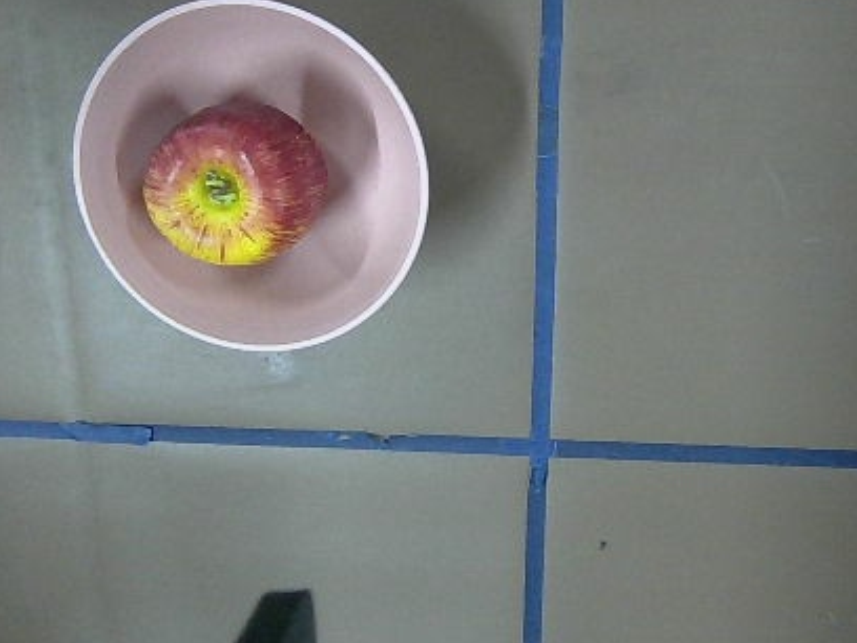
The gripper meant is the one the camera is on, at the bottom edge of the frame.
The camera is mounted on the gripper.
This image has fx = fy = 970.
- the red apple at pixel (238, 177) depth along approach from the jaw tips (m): 0.25
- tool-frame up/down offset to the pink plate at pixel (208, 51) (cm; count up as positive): 12
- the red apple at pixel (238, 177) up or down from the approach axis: up
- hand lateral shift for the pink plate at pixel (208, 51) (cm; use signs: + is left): 16
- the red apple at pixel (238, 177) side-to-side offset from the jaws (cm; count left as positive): 14
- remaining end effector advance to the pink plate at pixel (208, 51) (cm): 28
